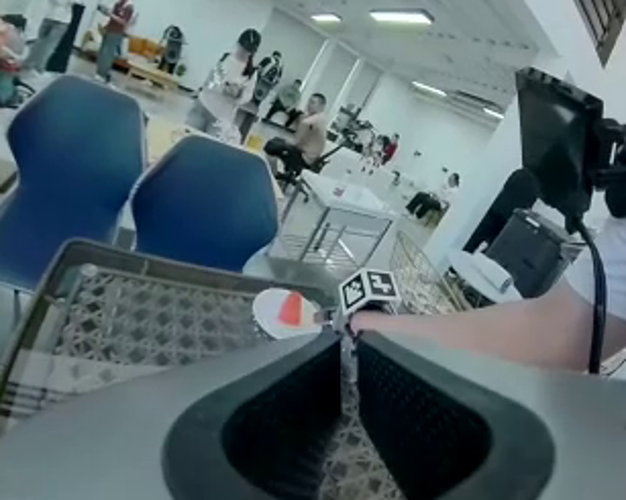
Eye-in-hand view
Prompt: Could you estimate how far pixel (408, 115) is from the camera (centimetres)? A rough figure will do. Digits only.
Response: 500

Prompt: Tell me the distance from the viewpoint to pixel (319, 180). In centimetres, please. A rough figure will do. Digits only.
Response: 217

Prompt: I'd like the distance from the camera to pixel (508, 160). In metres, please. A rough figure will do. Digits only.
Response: 2.23

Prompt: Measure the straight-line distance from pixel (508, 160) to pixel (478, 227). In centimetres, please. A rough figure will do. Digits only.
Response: 75

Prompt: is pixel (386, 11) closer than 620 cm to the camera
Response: yes

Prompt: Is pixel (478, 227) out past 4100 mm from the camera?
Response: no

